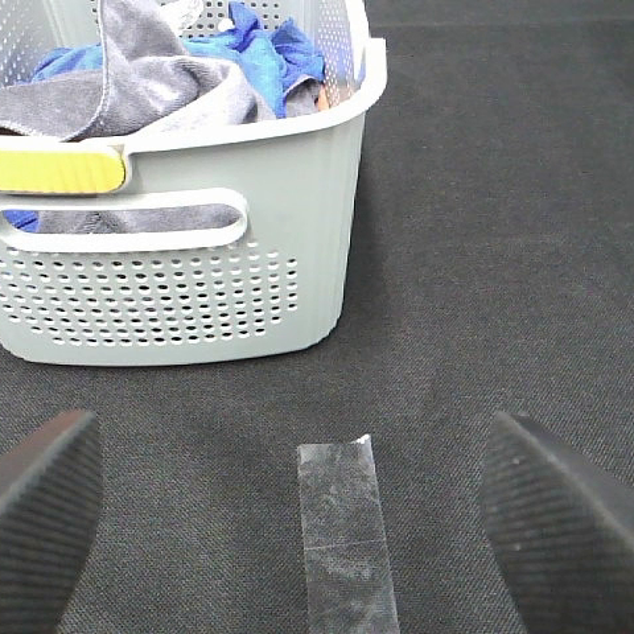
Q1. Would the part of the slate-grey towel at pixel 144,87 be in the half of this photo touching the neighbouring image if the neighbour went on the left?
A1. Yes.

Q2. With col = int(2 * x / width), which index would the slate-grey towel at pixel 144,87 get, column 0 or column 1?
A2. Column 0.

